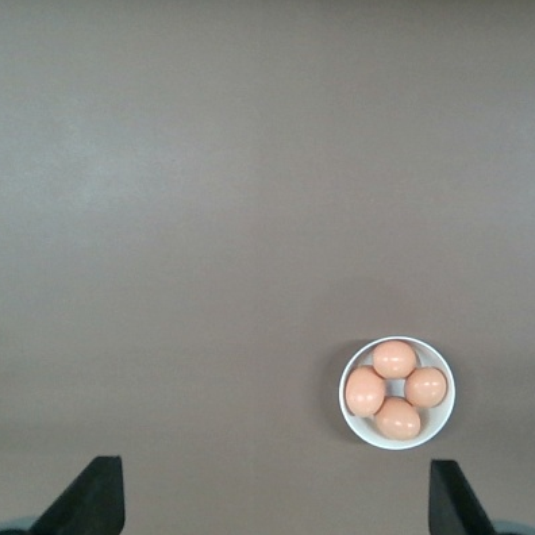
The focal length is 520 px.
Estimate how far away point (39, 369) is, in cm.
58.4
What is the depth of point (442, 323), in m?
0.578
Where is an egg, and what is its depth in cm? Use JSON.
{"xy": [364, 387], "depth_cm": 53.8}
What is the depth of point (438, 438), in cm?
58.8
